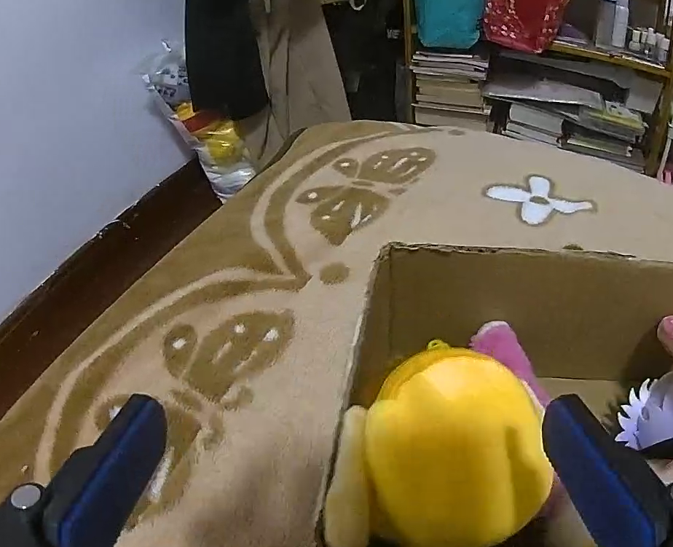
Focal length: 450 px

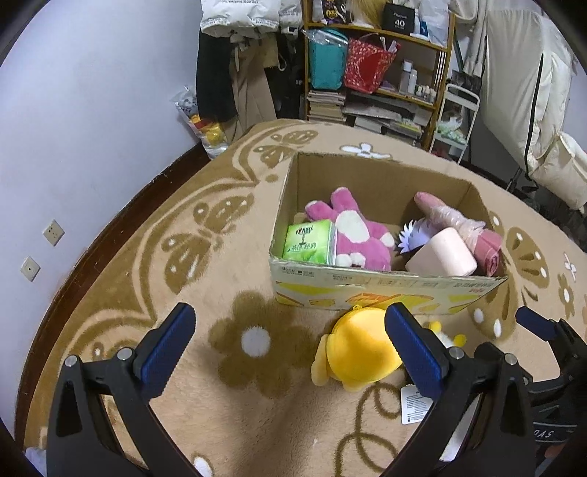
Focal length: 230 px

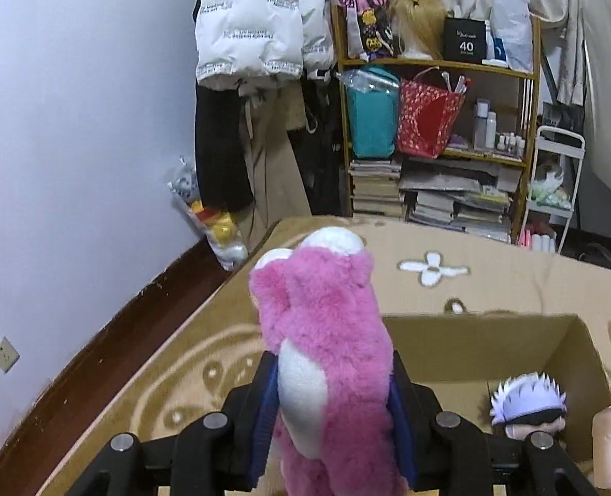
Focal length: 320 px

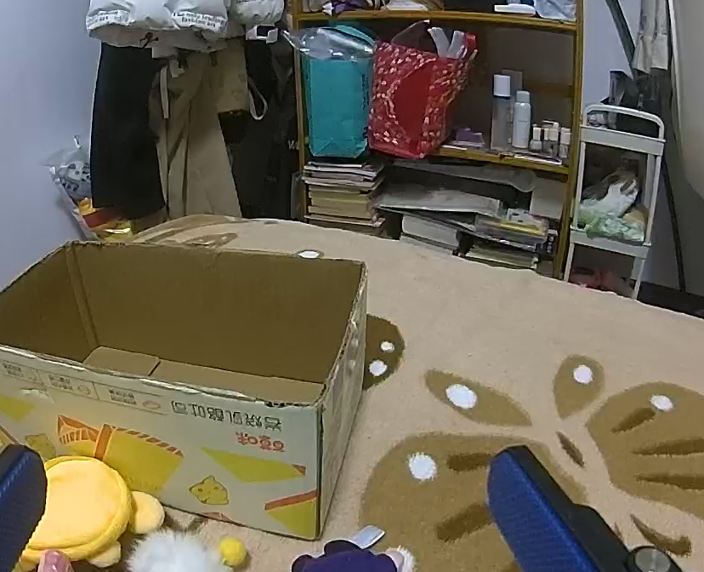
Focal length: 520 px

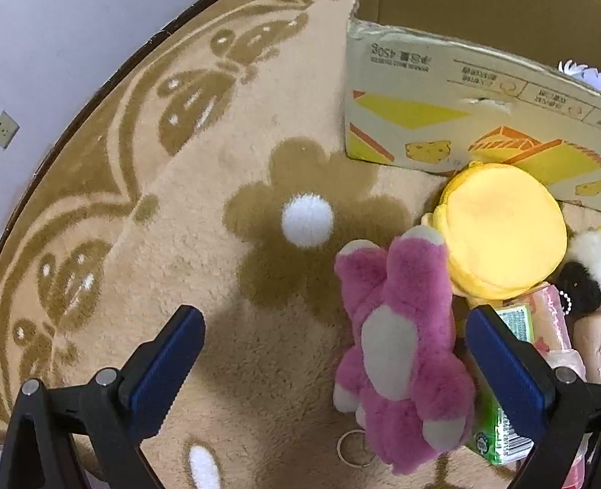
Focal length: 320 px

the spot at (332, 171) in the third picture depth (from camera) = 124.3 cm.
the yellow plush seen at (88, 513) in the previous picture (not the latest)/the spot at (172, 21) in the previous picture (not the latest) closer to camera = The yellow plush seen at (88, 513) in the previous picture (not the latest).
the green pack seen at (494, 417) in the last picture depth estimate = 10.3 cm.
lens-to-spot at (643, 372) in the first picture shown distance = 24.2 cm.
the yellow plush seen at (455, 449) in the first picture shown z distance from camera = 13.2 cm.
